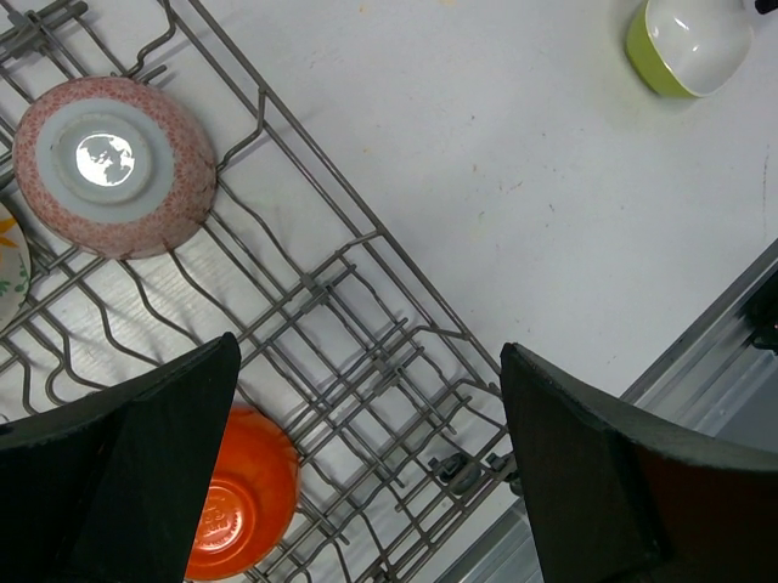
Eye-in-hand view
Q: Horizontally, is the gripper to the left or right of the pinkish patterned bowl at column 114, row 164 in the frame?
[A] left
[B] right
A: B
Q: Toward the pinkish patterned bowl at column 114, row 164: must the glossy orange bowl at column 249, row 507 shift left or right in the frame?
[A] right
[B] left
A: B
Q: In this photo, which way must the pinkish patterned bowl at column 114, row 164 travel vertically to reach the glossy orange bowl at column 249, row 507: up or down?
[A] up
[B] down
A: B
